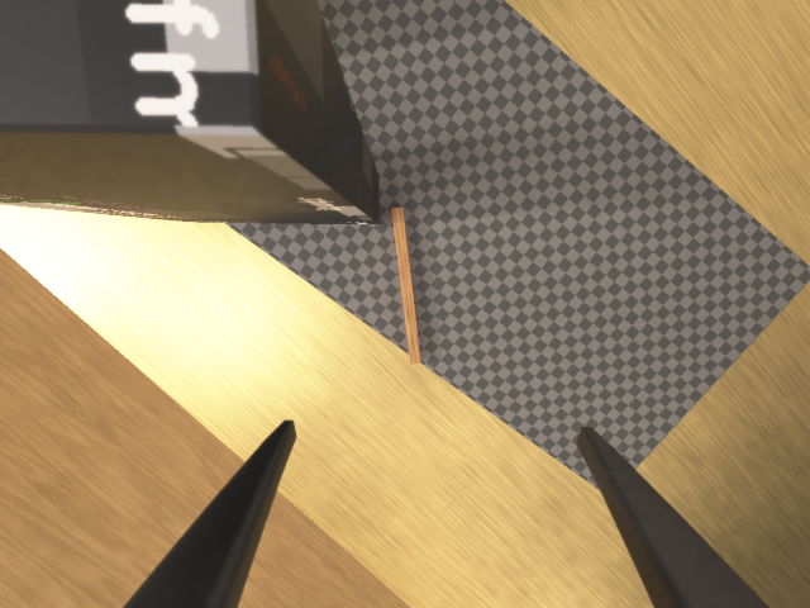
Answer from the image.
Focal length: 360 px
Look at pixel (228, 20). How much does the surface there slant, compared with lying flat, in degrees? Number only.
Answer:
0
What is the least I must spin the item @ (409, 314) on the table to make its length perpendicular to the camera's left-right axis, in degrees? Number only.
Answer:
4
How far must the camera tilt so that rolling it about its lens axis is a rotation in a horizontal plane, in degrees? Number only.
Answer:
10
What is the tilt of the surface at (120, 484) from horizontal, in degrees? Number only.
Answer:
90
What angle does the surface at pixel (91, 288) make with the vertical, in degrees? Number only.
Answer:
90
